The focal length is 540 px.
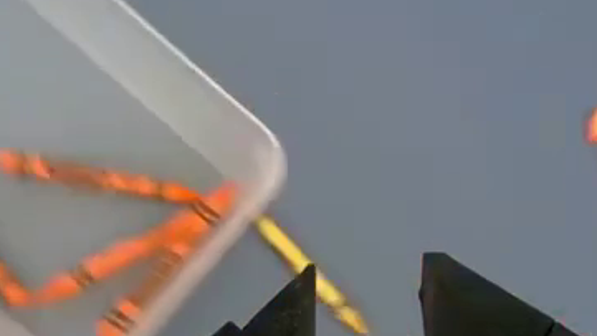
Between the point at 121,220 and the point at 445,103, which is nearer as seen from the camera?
the point at 121,220

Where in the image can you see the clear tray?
(20, 129)

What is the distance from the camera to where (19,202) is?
0.243 meters

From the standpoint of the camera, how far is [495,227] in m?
0.316

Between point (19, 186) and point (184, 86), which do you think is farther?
point (184, 86)

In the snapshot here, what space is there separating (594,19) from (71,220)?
37.4 centimetres

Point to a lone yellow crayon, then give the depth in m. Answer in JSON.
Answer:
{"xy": [328, 293], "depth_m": 0.274}

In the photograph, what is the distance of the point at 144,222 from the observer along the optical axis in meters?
0.257

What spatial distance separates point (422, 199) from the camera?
0.306 metres

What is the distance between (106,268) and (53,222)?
0.032 meters

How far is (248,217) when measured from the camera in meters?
0.273

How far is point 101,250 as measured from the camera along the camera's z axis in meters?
0.248

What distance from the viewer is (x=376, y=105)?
314 millimetres

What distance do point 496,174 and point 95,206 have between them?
23.0 centimetres

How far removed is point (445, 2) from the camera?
350mm

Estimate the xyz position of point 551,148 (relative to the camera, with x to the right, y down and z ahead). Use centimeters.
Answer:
(16.4, -1.3, 34.5)

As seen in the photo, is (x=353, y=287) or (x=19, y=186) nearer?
(x=19, y=186)

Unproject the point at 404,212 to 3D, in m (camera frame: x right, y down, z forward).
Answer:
(0.060, 0.025, 0.301)

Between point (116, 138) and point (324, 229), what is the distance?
11.5 centimetres
